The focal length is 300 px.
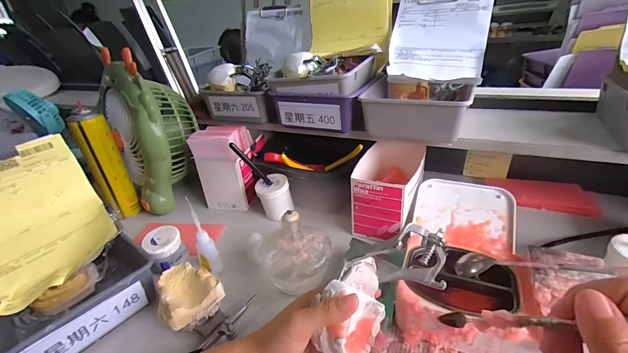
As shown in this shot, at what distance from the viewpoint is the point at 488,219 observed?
0.41 m

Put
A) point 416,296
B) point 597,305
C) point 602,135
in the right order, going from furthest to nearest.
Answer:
1. point 602,135
2. point 416,296
3. point 597,305

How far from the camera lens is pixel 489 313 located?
21.6 centimetres

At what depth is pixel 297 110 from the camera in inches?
20.90

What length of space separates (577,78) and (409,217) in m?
0.57

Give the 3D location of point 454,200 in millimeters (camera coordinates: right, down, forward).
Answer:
(203, 35, 440)

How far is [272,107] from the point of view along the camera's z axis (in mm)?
567

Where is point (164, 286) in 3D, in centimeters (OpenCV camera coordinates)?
(-17.6, 12.9, 35.7)

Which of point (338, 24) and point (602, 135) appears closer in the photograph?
point (602, 135)

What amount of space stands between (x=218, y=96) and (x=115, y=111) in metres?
0.22

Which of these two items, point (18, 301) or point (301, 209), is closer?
point (18, 301)

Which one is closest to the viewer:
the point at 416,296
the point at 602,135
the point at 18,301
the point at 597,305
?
the point at 597,305

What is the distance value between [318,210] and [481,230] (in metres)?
0.27

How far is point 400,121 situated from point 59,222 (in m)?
0.52

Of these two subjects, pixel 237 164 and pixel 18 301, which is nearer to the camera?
pixel 18 301

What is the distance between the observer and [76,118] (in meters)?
0.53

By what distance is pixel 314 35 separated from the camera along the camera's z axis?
63.0 cm

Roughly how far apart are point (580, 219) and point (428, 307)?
347 millimetres

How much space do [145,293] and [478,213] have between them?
1.490 feet

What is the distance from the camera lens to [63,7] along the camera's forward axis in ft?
3.71

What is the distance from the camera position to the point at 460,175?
62.6cm

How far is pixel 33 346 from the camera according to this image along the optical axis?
29.8cm

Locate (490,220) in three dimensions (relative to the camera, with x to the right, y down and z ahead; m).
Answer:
(0.239, 0.060, 0.410)
